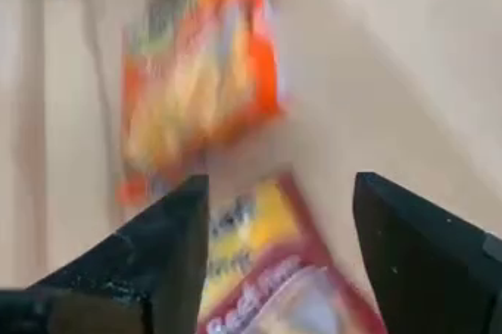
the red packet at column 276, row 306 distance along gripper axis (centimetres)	6.4
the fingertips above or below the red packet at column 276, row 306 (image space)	above
